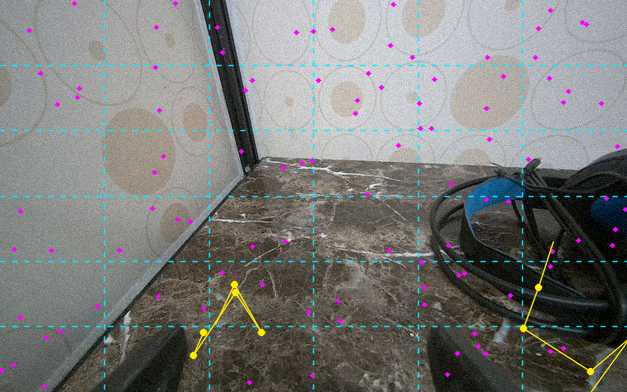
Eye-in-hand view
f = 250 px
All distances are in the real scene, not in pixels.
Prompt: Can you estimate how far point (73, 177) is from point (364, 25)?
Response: It's about 426 mm.

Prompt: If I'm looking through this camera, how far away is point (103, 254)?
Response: Roughly 280 mm.

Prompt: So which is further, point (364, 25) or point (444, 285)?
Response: Point (364, 25) sits farther back.

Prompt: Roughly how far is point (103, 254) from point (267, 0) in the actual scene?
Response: Close to 417 mm.

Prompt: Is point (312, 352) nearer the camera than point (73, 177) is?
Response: Yes.

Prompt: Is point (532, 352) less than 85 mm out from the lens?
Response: No.

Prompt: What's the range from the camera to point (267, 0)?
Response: Looks like 405 mm.

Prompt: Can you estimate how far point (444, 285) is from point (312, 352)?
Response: They're about 138 mm apart.

